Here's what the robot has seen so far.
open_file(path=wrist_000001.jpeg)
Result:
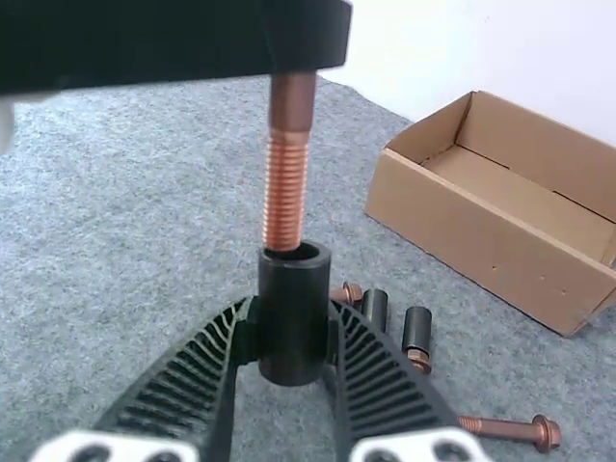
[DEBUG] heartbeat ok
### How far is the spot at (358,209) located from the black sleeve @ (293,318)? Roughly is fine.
28 cm

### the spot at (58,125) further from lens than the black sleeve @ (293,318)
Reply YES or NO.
YES

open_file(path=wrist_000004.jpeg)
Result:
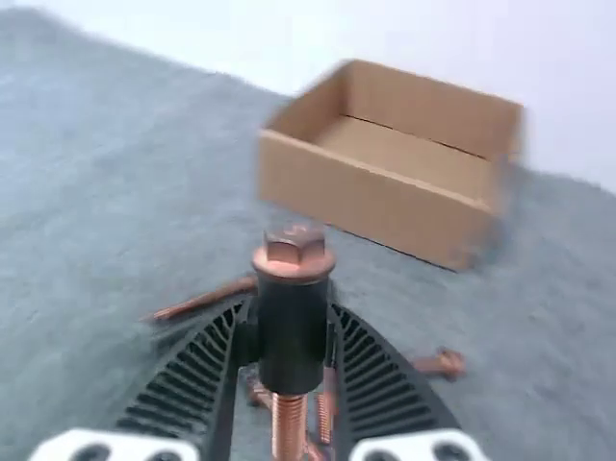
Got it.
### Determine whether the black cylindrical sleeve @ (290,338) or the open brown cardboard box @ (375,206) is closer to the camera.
the black cylindrical sleeve

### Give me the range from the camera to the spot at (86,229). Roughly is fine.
34 cm

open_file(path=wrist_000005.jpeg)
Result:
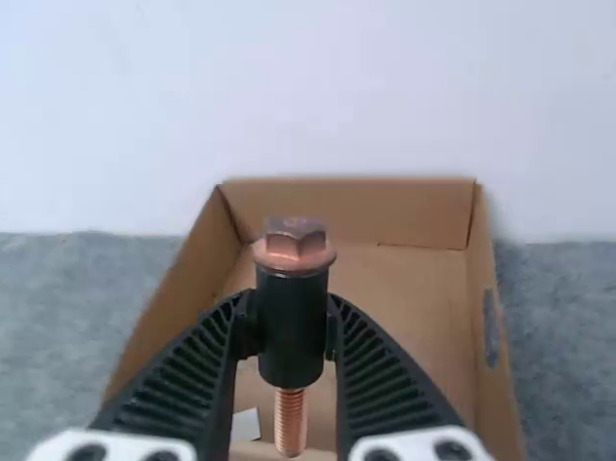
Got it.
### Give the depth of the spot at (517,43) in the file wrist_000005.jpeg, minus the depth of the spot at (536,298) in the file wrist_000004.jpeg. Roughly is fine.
-7 cm

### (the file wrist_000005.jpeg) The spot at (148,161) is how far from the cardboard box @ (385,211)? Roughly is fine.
20 cm

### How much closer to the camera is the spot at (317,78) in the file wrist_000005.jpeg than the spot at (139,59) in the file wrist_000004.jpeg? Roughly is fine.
25 cm

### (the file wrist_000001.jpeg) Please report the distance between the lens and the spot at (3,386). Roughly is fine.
24 cm

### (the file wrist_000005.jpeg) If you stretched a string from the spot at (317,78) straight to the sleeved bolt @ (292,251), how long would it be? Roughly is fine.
22 cm

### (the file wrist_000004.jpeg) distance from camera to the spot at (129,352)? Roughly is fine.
27 cm

